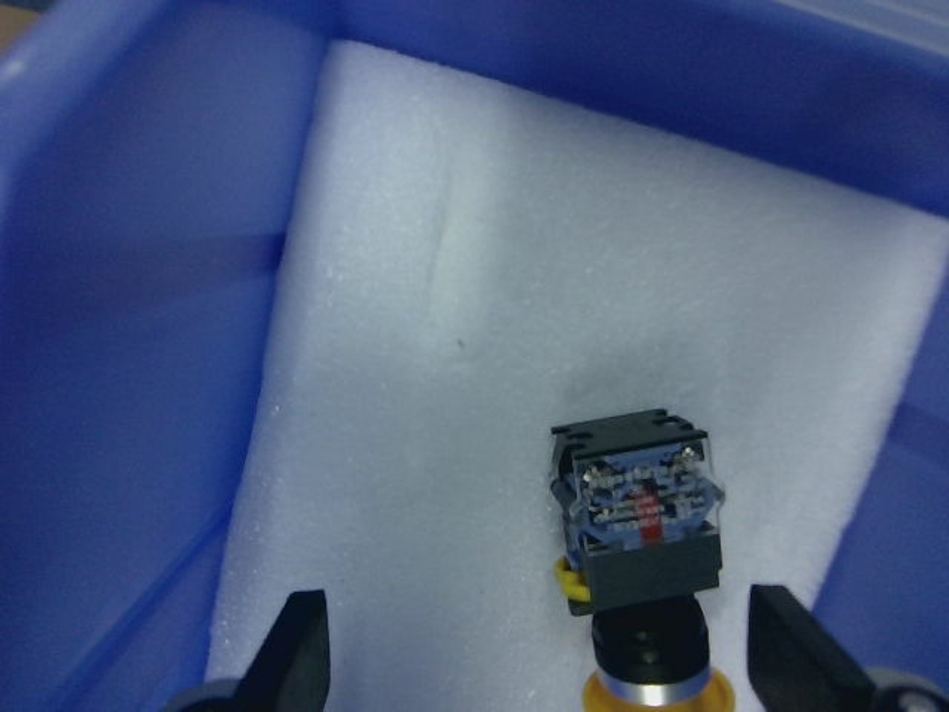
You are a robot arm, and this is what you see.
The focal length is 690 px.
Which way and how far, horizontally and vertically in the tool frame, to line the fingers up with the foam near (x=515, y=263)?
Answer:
left by 0.1 inches / up by 3.2 inches
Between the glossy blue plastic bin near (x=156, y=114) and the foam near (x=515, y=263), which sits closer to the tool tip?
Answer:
the foam
